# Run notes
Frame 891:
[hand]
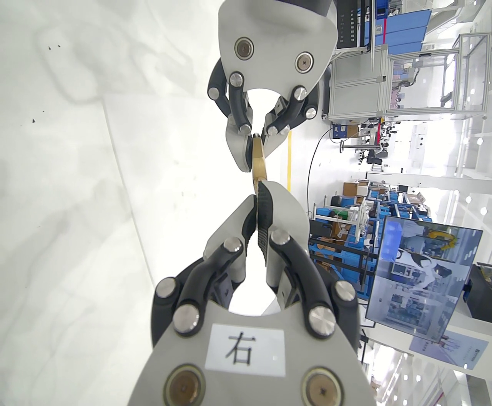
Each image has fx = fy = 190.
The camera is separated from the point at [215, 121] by 33 cm.
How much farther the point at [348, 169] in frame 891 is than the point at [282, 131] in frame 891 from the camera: 493 cm.
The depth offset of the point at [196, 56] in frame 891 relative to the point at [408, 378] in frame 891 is -418 cm.
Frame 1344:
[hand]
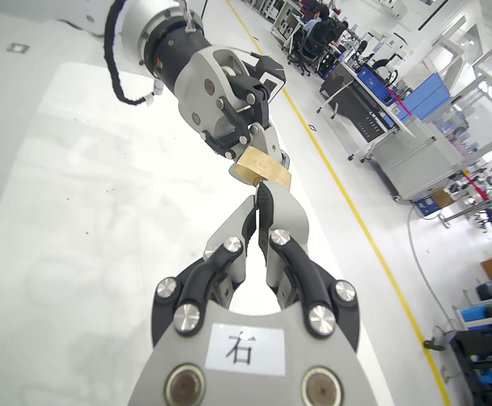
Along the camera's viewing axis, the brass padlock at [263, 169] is 15 cm out.
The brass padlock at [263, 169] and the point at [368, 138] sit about 287 cm from each other.
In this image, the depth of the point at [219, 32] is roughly 293 cm.
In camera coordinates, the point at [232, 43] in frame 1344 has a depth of 292 cm.
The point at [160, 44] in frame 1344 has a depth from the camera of 15 cm.
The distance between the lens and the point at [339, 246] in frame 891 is 235 cm.
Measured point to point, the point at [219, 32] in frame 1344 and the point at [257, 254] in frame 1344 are 389 cm apart.
